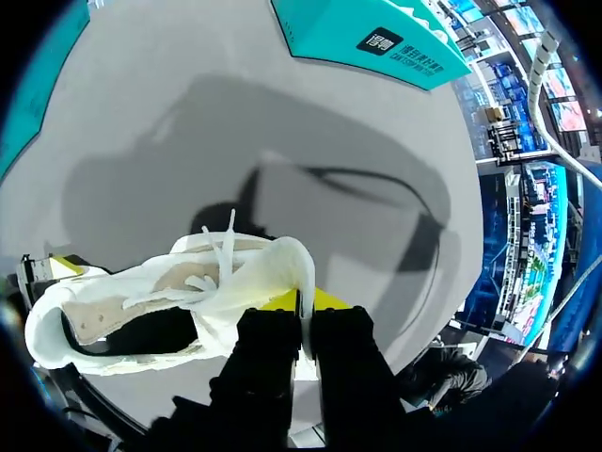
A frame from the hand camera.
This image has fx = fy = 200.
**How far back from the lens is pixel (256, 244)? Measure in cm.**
18.4

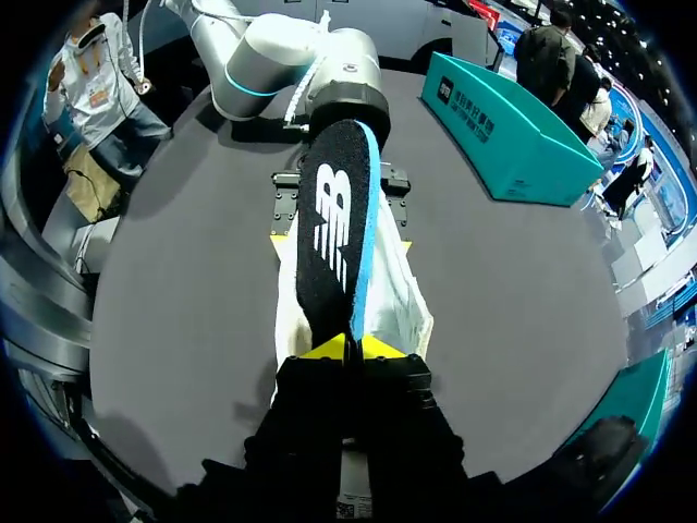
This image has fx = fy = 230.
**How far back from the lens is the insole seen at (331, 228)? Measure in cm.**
11.4

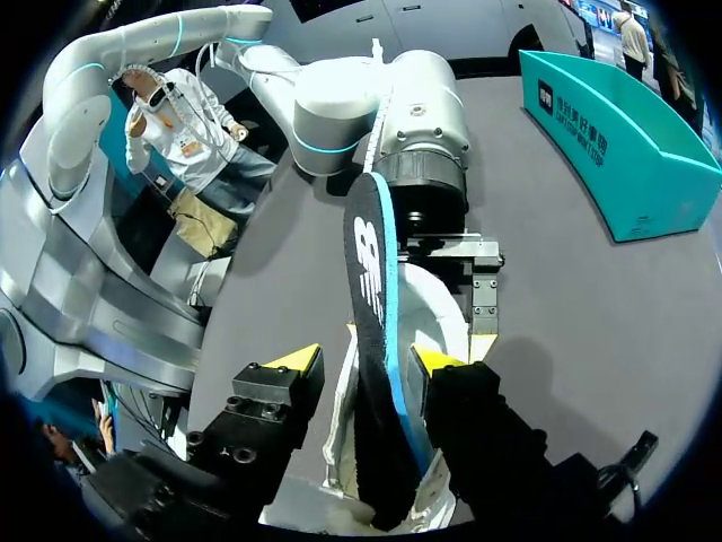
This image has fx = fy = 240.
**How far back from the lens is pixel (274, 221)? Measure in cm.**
42.0

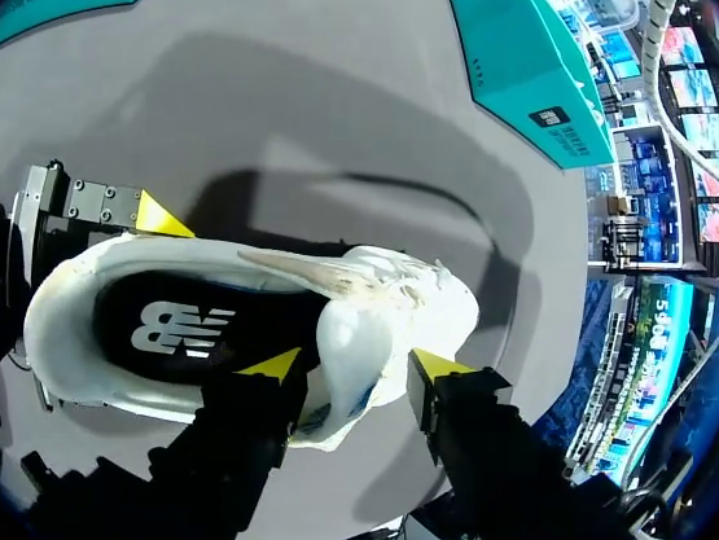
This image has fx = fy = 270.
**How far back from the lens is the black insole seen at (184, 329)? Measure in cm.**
12.3

